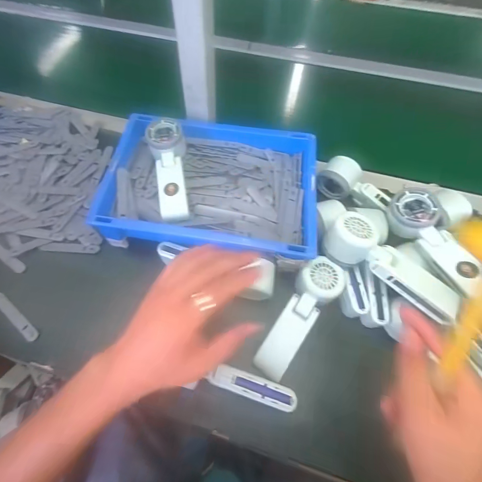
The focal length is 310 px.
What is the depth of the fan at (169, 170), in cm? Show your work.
Edges: (160, 119), (181, 221)
Actual size ≈ 15.9 cm
Size in pixels = √((181 − 160)² + (221 − 119)²) = 104 px
Distance from the camera = focal length × actual size / size in pixels = 310 × 15.9 / 104 = 47.4 cm
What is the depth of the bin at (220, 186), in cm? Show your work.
Edges: (94, 194), (317, 213)
Actual size ≈ 35.5 cm
Size in pixels = √((317 − 94)² + (213 − 194)²) = 224 px
Distance from the camera = focal length × actual size / size in pixels = 310 × 35.5 / 224 = 49.1 cm
